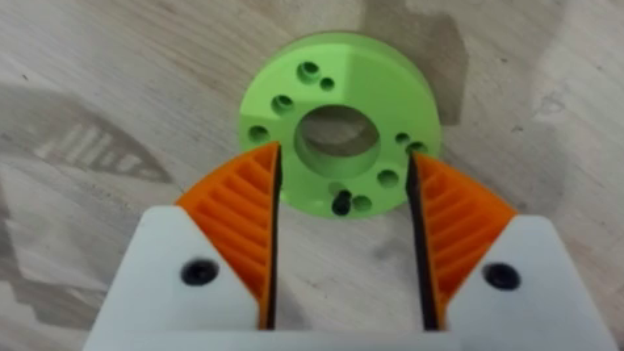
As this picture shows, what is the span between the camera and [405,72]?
0.194m

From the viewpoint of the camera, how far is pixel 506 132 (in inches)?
8.45

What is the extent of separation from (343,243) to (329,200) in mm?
52

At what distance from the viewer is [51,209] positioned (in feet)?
0.921

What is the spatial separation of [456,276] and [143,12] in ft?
0.552

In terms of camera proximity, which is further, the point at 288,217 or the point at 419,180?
the point at 288,217

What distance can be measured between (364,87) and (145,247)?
0.362ft

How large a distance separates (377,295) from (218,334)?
197 millimetres

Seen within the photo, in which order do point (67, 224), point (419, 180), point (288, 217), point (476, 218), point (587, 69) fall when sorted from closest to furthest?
point (476, 218)
point (419, 180)
point (587, 69)
point (288, 217)
point (67, 224)

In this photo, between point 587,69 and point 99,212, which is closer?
point 587,69

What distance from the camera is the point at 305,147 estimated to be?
22.4 cm

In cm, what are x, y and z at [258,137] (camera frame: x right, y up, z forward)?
(-2.4, 1.7, 21.3)

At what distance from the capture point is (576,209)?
233mm

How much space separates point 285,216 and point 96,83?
4.45 inches

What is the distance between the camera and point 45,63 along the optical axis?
228 mm

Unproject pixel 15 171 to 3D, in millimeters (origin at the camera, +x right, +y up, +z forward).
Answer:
(-159, 3, 268)

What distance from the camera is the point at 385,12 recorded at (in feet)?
0.631

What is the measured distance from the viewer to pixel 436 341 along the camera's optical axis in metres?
0.094

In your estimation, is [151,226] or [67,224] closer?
[151,226]

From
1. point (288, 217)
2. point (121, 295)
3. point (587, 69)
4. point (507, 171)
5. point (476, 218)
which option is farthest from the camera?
point (288, 217)

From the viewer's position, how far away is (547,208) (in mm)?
234

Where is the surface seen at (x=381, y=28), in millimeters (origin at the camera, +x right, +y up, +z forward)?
(29, 62, 196)

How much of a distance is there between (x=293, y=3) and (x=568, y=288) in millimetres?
146
